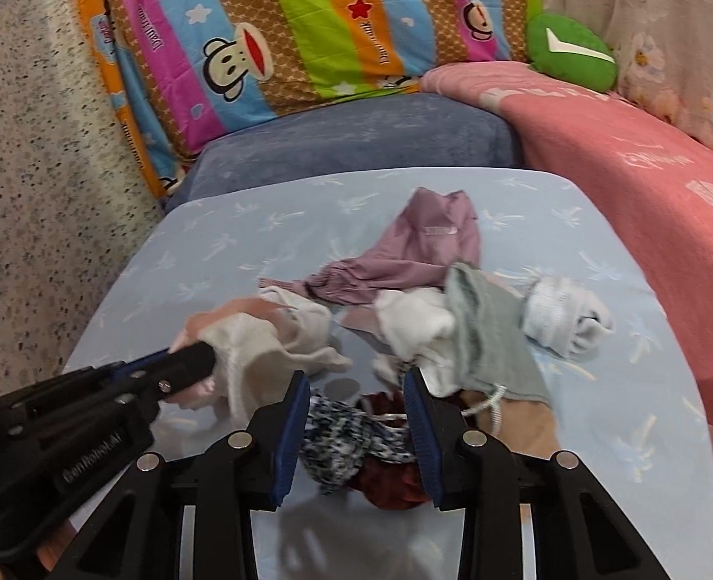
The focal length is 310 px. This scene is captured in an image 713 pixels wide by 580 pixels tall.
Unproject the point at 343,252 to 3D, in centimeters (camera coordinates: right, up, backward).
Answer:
(-1.3, 3.5, -30.0)

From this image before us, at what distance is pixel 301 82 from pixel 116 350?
770mm

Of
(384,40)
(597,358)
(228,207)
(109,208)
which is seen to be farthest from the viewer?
(384,40)

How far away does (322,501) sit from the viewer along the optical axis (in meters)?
0.15

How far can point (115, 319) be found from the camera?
0.999 ft

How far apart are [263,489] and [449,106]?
0.81 meters

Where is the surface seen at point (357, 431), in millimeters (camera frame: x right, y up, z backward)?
(0, -67, -139)

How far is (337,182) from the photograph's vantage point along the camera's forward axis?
40.7 centimetres

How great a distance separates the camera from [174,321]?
0.28 m

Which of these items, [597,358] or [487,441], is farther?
[597,358]

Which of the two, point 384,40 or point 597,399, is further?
point 384,40

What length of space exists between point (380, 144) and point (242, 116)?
43.8cm

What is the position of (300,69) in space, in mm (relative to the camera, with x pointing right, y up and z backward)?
(-148, 584, -679)

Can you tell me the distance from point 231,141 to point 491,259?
27.61 inches

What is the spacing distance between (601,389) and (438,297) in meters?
0.14

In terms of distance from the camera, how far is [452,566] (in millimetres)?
112

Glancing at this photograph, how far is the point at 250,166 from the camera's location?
0.53 m

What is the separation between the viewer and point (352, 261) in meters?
0.22

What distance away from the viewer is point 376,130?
0.59 meters

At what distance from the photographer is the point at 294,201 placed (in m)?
0.39

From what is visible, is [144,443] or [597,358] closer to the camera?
[144,443]

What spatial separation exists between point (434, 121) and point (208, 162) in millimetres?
505

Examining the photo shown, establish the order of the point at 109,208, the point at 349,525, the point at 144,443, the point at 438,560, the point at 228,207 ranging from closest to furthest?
the point at 144,443 → the point at 438,560 → the point at 349,525 → the point at 228,207 → the point at 109,208
